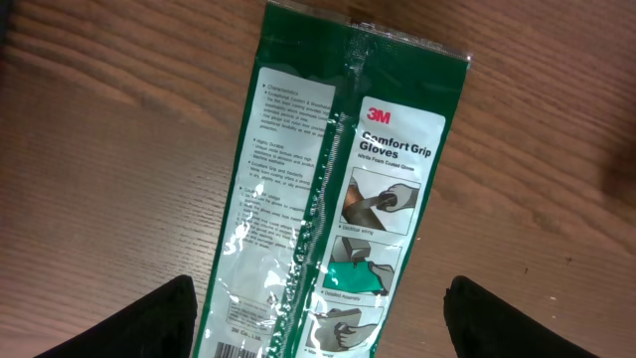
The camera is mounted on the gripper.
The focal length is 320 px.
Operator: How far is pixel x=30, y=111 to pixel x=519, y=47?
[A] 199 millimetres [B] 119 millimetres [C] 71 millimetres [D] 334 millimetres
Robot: D
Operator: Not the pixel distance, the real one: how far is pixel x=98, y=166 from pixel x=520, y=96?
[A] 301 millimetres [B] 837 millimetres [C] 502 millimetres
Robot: A
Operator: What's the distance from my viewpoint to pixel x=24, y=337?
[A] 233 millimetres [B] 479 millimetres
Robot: A
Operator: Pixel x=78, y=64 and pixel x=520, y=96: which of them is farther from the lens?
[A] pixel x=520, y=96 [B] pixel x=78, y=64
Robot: A
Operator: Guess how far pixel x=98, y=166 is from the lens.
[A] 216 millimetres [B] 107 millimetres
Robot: A
